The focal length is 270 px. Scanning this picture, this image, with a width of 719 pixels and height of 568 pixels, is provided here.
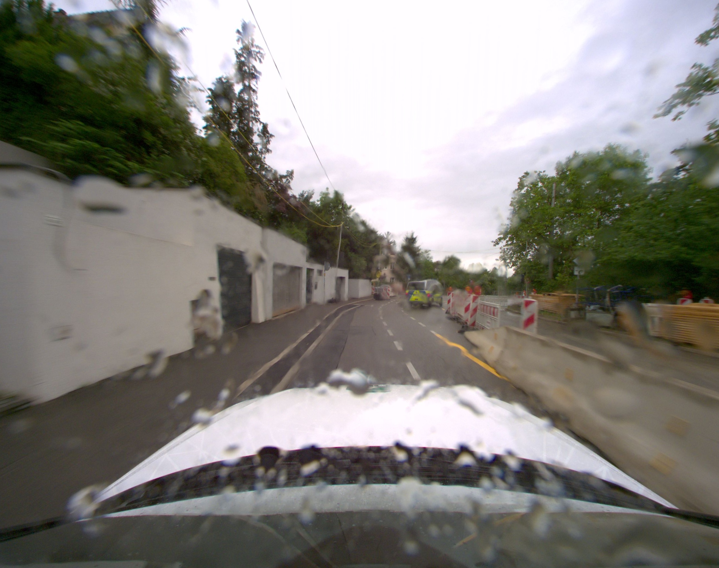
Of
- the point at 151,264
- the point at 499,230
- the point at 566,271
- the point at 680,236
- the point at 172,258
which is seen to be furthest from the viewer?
the point at 499,230

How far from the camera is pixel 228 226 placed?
7479 mm

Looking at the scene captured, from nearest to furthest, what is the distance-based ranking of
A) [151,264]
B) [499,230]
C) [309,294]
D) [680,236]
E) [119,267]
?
[119,267], [151,264], [680,236], [309,294], [499,230]

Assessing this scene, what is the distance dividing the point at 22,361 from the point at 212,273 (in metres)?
4.21

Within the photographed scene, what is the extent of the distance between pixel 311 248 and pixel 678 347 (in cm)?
1917

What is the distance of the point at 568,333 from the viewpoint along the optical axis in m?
9.39

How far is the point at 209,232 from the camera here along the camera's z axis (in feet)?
21.5

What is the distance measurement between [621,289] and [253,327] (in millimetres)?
16583

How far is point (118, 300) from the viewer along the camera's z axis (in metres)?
4.05

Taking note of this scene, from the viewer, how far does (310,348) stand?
645cm

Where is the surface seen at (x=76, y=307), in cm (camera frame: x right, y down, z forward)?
(-369, 32, 345)

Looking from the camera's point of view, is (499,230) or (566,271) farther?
(499,230)

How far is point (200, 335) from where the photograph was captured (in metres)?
6.44

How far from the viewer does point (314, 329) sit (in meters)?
9.04

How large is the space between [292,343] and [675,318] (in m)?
10.5

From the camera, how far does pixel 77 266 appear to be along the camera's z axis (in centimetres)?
348

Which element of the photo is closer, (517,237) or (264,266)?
(264,266)

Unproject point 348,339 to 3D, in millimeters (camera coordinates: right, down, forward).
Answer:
(-463, 1590, 7607)

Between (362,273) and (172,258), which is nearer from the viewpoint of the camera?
(172,258)

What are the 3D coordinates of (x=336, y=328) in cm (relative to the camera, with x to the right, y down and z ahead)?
(-97, 158, 935)

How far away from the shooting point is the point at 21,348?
299cm

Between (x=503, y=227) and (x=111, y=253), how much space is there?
31.4m

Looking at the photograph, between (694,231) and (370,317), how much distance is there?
11.1 meters
